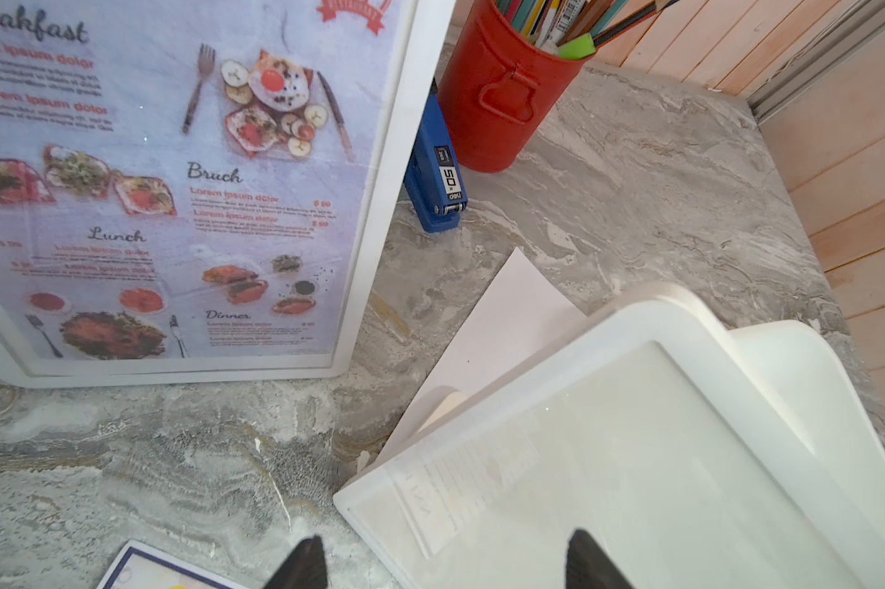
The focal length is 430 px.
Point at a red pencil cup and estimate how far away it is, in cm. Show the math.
Location: (503, 84)
Edge pixels: (457, 42), (549, 109)
Size in pixels = √((549 − 457)² + (109 − 42)²) = 114 px
True size ≈ 8.1 cm
Depth = focal length × true size ÷ size in pixels = 430 × 8.1 ÷ 114 = 30.6 cm
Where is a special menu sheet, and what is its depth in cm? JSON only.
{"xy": [120, 91], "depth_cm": 12.0}
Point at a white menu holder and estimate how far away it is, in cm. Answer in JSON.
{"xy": [727, 481], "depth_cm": 9.9}
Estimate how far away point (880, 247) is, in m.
0.54
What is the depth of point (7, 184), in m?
0.13
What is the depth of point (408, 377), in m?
0.29
